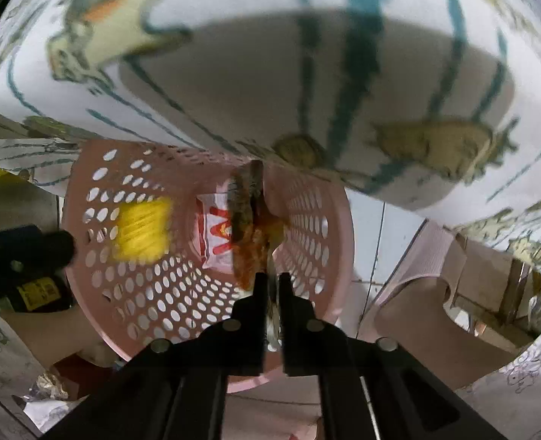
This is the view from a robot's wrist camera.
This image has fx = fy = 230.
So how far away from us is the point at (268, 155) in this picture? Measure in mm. Roughly 71 mm from the viewpoint.
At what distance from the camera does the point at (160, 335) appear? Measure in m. Around 0.198 m.
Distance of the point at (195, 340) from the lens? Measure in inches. Depth: 2.8 in.
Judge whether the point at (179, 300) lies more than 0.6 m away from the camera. no
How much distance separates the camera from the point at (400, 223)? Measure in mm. Roughly 343 mm from the viewpoint.
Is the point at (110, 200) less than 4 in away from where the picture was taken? no
